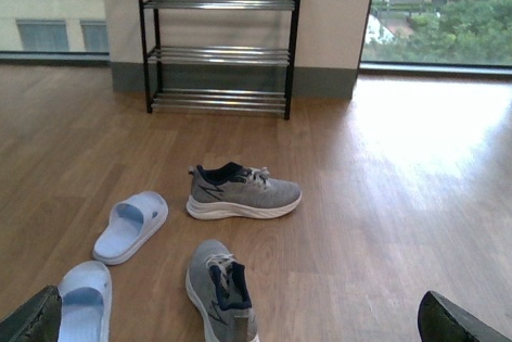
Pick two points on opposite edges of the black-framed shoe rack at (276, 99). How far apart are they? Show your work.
Real size: about 55.4 cm
Edge pixels: (141, 29), (297, 29)
Size in the image = 297 - 141 = 156 px
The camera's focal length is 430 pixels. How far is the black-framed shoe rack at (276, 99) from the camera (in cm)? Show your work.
Distance = focal length * real size / size in the image = 430 * 55.4 / 156 = 152.7 cm
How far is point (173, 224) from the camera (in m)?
0.96
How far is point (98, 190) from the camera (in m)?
1.12
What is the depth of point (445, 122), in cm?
146.5
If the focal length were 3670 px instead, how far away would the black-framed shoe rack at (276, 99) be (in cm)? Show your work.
Distance = focal length * real size / size in the image = 3670 * 55.4 / 156 = 1303.3 cm
